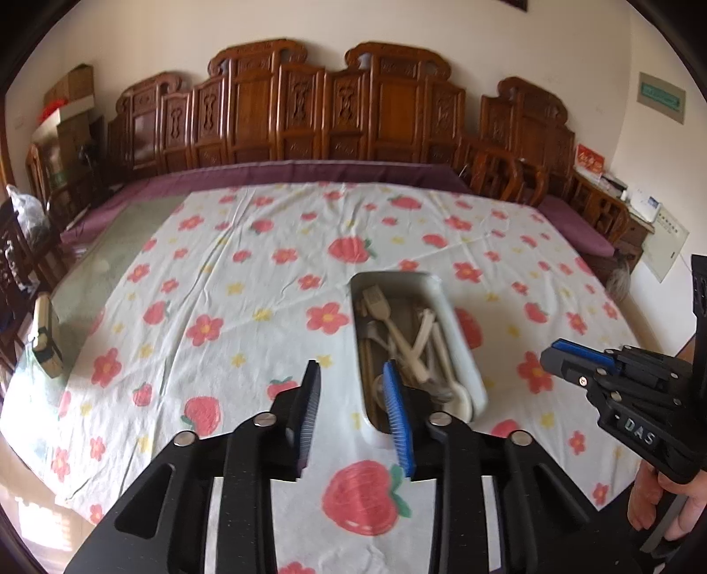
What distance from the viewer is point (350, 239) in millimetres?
493

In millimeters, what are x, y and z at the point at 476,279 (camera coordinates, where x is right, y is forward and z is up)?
(214, 436, 37)

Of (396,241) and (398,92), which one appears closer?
(396,241)

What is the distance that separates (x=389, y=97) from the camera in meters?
1.019

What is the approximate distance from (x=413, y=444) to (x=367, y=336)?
26.5 centimetres

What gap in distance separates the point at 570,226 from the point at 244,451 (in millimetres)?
1341

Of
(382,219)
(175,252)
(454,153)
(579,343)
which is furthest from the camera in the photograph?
(454,153)

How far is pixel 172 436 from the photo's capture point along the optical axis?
8.83 inches

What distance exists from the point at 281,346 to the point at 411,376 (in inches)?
6.28

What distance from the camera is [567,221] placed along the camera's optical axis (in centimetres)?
92.0

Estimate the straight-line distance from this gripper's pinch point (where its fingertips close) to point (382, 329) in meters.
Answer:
0.220

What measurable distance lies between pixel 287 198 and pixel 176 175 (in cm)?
99.0

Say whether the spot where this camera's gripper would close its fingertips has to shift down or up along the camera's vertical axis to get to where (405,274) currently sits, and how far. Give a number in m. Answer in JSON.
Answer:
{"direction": "up", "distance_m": 0.069}

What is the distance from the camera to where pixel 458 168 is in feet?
3.762

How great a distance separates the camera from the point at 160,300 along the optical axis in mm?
361

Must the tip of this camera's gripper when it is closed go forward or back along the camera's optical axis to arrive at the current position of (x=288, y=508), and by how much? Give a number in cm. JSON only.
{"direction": "forward", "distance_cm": 6.3}

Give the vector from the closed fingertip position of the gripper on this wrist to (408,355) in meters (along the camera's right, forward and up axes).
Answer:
(0.062, 0.168, -0.028)

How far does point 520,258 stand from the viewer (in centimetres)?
49.9

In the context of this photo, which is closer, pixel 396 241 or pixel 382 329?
pixel 382 329

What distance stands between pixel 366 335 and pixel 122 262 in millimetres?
545

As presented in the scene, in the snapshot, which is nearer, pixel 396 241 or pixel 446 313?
pixel 446 313

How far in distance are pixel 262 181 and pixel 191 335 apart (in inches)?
33.15

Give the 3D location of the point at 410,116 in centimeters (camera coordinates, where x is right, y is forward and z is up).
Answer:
(27.8, 107.2, 88.5)

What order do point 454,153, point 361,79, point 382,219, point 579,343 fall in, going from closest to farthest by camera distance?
point 579,343
point 382,219
point 361,79
point 454,153

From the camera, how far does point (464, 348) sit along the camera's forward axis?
27.5cm

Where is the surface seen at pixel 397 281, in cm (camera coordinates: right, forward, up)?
(6.0, 36.2, 2.6)

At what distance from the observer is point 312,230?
0.509m
